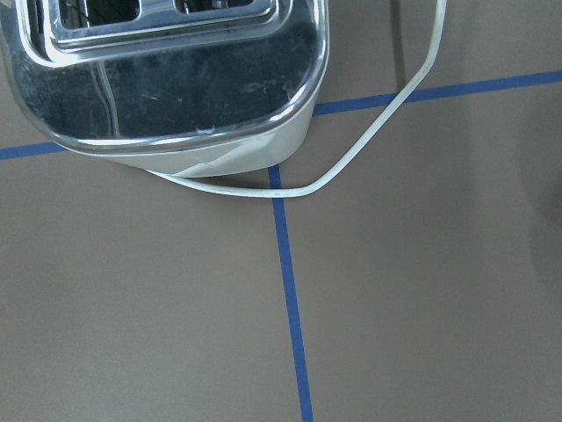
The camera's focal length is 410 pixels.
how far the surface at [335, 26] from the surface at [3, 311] ~39.7 centimetres
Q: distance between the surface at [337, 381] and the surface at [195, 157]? ~25.1 centimetres
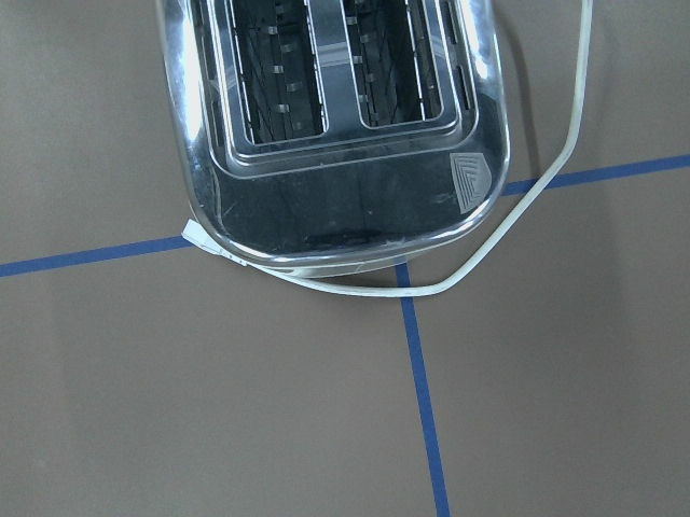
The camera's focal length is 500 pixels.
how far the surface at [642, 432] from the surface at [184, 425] ~36.2 centimetres
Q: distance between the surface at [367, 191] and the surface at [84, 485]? ~34.2 centimetres
